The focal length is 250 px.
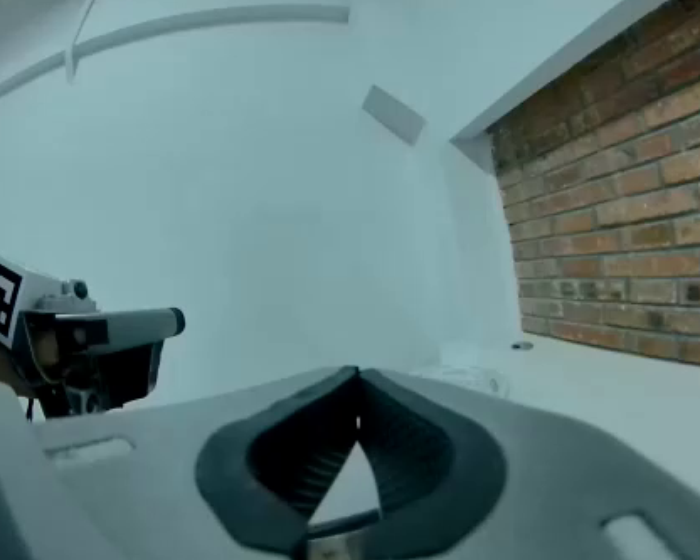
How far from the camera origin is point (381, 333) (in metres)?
0.86

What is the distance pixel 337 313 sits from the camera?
0.83 m

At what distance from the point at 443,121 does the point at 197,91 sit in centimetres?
90.5

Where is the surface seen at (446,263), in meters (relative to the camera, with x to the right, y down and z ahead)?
(0.322, -0.052, 0.815)

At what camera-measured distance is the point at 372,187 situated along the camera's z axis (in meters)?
0.84

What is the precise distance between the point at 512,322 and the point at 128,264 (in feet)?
4.28

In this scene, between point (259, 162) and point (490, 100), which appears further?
point (259, 162)

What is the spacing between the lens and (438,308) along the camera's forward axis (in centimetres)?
89.2

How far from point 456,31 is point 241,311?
109.3 centimetres

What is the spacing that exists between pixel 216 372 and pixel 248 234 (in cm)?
46.5

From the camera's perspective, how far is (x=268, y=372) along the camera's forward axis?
0.80m

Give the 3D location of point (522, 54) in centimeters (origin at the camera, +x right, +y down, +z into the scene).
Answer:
(39.2, -49.1, 36.8)

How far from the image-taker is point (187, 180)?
2.375 feet

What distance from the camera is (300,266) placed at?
80.1 cm

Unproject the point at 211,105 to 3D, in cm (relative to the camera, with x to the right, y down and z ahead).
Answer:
(-50.8, -61.8, 71.9)

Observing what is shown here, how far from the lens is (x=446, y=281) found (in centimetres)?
83.1

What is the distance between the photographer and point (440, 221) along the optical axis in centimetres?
80.1

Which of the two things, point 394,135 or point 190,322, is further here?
point 394,135

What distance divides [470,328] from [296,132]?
0.88m

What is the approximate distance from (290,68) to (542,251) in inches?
43.02

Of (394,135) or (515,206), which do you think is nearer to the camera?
(515,206)
